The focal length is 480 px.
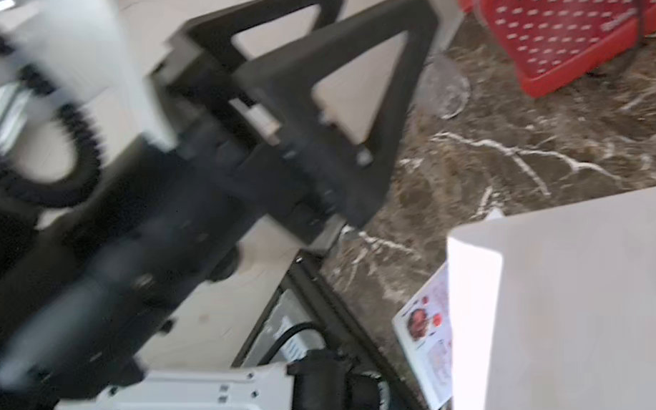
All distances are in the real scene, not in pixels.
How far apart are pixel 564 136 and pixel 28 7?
509mm

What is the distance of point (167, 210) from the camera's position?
20.8 cm

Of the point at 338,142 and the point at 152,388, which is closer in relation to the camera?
the point at 338,142

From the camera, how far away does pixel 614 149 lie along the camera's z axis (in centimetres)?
47.8

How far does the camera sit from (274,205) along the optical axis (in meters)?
0.193

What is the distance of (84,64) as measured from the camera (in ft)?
0.647

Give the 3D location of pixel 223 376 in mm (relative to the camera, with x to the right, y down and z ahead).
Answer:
(-97, 160, 525)

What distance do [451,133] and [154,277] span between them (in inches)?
21.52

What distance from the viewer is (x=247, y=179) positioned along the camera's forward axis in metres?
0.186

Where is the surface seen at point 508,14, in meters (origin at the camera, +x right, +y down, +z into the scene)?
(0.189, -0.187, 0.477)

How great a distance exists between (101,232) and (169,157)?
0.036 meters

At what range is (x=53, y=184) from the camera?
198mm

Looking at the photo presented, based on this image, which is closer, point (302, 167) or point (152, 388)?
point (302, 167)

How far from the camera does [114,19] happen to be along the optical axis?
0.185 metres

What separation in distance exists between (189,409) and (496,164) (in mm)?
428

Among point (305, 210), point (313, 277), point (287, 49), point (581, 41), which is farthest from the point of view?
point (313, 277)

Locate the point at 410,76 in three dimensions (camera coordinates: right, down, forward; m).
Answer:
(0.034, -0.048, 0.193)

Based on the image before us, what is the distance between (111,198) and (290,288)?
66.6 cm

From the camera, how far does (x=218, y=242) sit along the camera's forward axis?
0.714 feet

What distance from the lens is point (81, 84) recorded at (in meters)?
0.201

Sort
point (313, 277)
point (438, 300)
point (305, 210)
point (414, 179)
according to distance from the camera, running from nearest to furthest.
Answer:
1. point (305, 210)
2. point (438, 300)
3. point (414, 179)
4. point (313, 277)

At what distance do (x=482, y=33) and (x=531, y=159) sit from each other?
0.235 metres

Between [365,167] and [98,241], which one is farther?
[98,241]
